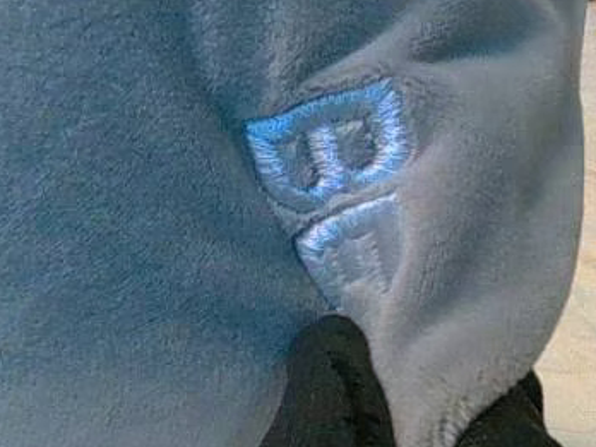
Please estimate how far the embroidered letters at (329, 160) lies from the point at (240, 139).
about 0.012m

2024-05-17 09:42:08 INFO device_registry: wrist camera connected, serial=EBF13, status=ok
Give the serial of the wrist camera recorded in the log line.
The wrist camera's serial is EBF13.

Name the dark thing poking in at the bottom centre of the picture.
A black gripper finger

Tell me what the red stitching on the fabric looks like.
The stitching isn't red; it is shiny light blue and whitish, forming letter shapes.

How far does the point at (557, 238) lie from the point of view of this shot?
about 0.092m

distance camera the embroidered letters at (329, 160)
about 0.095m

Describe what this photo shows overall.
A soft, plush fabric in blue-grey tones fills most of the view, with folds running through it and shiny stitched lettering near the middle. Dark gripper fingers reach in from the bottom edge. A pale surface shows along the right side.

Depth estimate for the point at (240, 139), please.
about 0.095m

